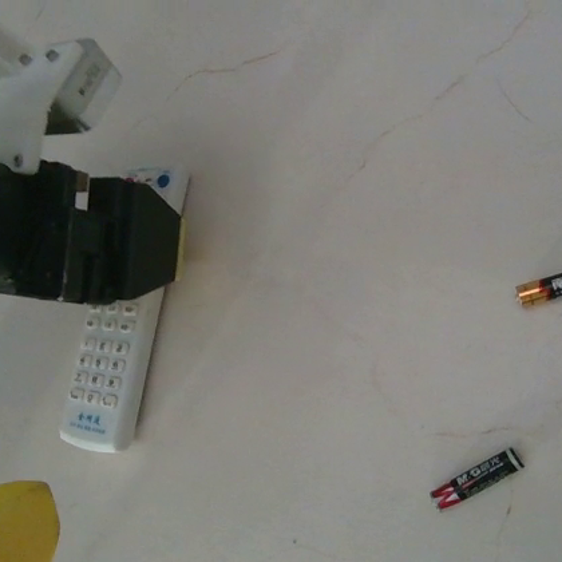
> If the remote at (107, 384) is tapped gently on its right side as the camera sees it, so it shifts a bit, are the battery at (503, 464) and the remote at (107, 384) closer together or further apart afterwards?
further apart
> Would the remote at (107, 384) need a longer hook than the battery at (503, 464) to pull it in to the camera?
yes
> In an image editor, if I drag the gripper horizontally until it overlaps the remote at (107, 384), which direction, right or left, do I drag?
left
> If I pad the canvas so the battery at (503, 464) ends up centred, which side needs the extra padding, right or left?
right
